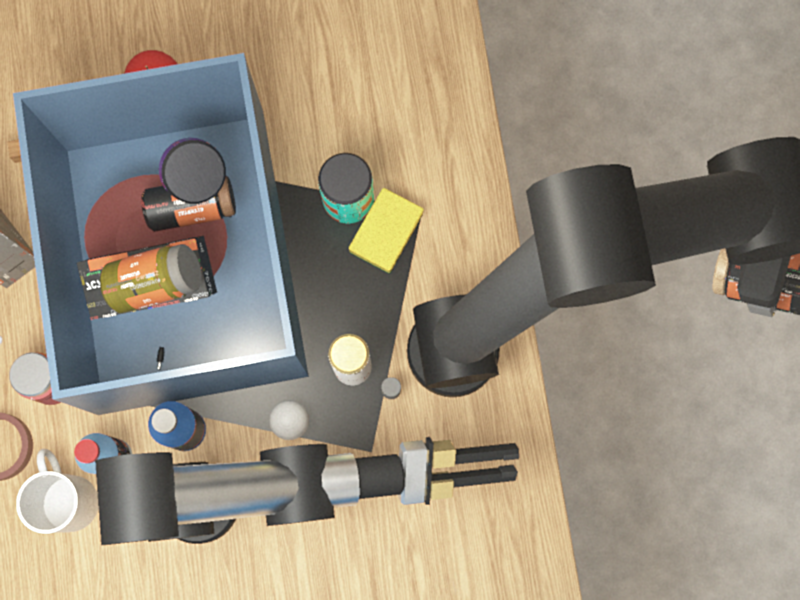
> Tell me the distance from the viewpoint to the point at (133, 279). Use meters. Round it.
It's roughly 1.5 meters from the lens.
> distance camera the jar located at (182, 213)
Use meters. Round it.
Roughly 1.6 meters.
> Work out how far the cylinder located at (391, 388) is from the camera's viewpoint. Use meters. Round it.
Close to 1.6 meters.
> What is the true 3D distance from the jar located at (182, 213) to the cylinder located at (391, 388)? Use meters. Round it.
They're about 0.4 meters apart.
